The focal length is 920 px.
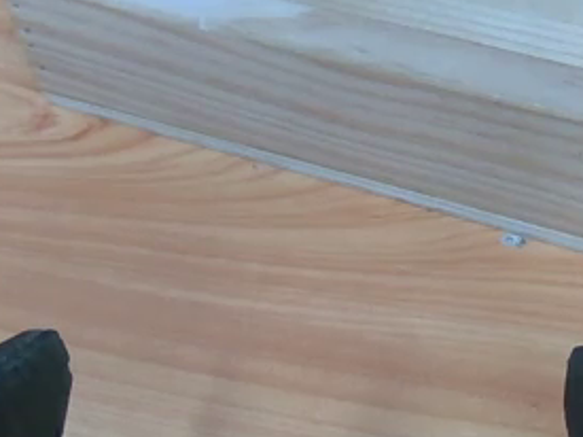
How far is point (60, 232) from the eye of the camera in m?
0.262

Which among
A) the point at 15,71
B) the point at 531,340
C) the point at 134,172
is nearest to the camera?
the point at 531,340

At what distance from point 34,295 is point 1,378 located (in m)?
0.126

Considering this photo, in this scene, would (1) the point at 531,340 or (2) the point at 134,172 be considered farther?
(2) the point at 134,172

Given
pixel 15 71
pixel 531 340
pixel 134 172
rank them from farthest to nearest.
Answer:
pixel 15 71, pixel 134 172, pixel 531 340

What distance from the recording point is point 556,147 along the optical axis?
0.223 metres

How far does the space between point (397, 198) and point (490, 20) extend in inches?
2.87

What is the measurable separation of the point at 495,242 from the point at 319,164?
0.179 feet

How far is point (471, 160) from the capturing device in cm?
23.8

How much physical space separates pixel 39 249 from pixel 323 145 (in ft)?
0.280

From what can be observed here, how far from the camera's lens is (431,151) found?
0.242 m

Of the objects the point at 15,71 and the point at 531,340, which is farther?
the point at 15,71

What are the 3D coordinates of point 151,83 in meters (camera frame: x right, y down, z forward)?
(-0.040, -0.038, 0.262)

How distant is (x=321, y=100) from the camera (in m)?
0.242

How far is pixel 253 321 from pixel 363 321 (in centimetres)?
2.9

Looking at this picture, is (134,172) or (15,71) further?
(15,71)

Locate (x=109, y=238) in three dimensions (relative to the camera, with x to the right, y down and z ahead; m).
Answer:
(-0.051, 0.006, 0.260)

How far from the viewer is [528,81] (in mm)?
219

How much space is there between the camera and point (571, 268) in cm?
24.7

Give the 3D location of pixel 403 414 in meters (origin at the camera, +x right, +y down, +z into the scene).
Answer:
(0.028, 0.049, 0.226)

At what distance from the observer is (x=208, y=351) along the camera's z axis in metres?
0.239

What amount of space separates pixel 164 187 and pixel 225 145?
0.022 meters

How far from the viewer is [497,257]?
0.250m
